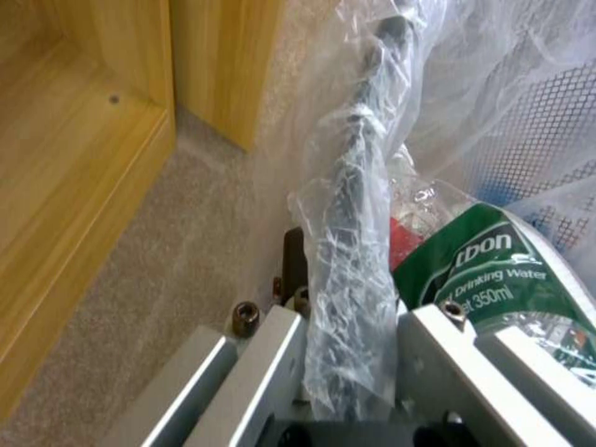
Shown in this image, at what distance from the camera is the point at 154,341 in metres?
0.45

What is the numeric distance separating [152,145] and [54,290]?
201mm

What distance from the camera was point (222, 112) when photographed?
552 millimetres

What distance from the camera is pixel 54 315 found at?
1.279ft

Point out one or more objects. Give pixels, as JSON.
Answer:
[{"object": "green label", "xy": [496, 262]}]

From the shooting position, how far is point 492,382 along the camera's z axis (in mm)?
68

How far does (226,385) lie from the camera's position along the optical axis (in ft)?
0.24

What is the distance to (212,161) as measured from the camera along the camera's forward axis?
1.884 feet

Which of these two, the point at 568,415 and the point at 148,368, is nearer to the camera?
the point at 568,415

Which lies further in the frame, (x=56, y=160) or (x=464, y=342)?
(x=56, y=160)

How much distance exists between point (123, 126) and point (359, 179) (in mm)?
457

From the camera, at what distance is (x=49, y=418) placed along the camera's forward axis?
1.269 feet

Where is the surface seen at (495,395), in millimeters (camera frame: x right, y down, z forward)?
(43, 28, 65)

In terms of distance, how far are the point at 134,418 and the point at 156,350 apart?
1.414 feet

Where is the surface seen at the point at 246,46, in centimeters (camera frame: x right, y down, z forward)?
(-7.3, -19.4, 43.9)

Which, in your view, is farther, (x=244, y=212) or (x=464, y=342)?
(x=244, y=212)

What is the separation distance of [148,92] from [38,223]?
20.2 centimetres

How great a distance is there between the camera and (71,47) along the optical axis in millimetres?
466
